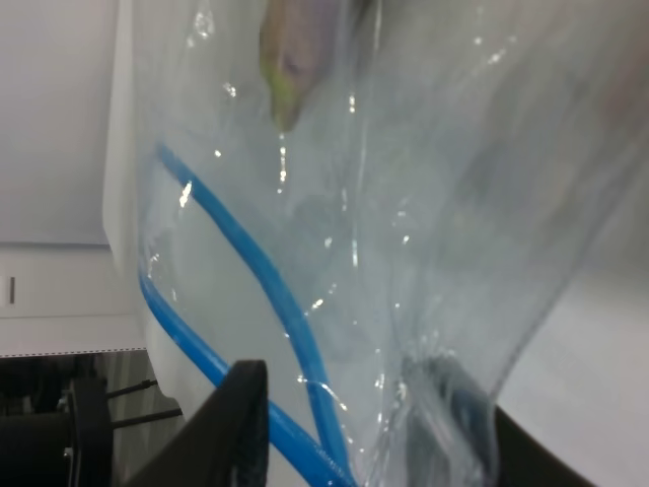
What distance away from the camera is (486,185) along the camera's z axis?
7.51 inches

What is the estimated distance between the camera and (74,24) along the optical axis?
0.740m

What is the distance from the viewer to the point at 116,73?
0.731 m

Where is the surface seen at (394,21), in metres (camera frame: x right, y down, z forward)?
(0.025, -0.081, 0.228)

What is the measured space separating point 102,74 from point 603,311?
2.482ft

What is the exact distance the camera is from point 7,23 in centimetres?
72.0

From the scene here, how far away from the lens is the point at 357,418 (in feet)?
0.773

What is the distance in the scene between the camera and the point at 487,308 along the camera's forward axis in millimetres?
189

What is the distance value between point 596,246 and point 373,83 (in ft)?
0.392

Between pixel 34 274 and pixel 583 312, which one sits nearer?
pixel 583 312

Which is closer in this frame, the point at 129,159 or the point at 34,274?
the point at 129,159

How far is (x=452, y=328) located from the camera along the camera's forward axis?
20.1 centimetres

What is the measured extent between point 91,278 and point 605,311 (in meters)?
1.376

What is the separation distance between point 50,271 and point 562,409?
4.627 feet

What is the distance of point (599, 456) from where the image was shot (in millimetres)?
96

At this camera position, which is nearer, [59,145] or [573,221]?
[573,221]

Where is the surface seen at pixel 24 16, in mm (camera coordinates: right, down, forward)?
(-349, -263, 721)

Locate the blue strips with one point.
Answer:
(259,275)
